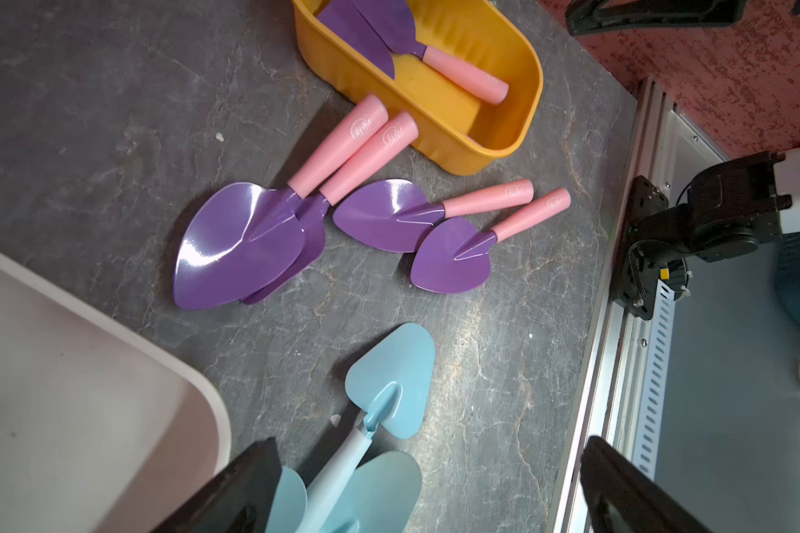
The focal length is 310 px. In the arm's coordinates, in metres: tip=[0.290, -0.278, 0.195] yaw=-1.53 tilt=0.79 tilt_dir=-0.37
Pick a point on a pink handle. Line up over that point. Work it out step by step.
Pink handle: at (366, 117)
Going straight down, the gripper lands at: (348, 397)
Offset right in the image ≈ -0.001 m
Offset up in the image ≈ 0.210 m
Image right, in the arm's axes = (cos(yaw), sin(yaw)) = (cos(-1.53), sin(-1.53)) = (0.041, -0.999)
Image up, in the arm's axes = (-sin(yaw), cos(yaw)) = (0.999, 0.041)
Move = offset right × image right + offset up × image up = -0.001 × (0.041, -0.999) + 0.210 × (0.999, 0.041) = (0.210, 0.010) m
New position = tip + move = (0.290, -0.278) + (0.210, 0.010) = (0.500, -0.268) m
Distance to move = √(0.210² + 0.010²) = 0.210 m
Lined up before the move (within 0.02 m)? 0.210 ≥ 0.02, so no
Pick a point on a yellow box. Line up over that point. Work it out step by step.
Yellow box: at (472, 28)
Going straight down, the gripper lands at: (348, 397)
Offset right in the image ≈ 0.113 m
Offset up in the image ≈ 0.362 m
Image right, in the arm's axes = (cos(yaw), sin(yaw)) = (cos(-1.53), sin(-1.53)) = (0.041, -0.999)
Image up, in the arm's axes = (-sin(yaw), cos(yaw)) = (0.999, 0.041)
Move = offset right × image right + offset up × image up = 0.113 × (0.041, -0.999) + 0.362 × (0.999, 0.041) = (0.366, -0.098) m
New position = tip + move = (0.290, -0.278) + (0.366, -0.098) = (0.656, -0.376) m
Distance to move = √(0.366² + (-0.098)²) = 0.379 m
Lined up before the move (within 0.02 m)? 0.379 ≥ 0.02, so no
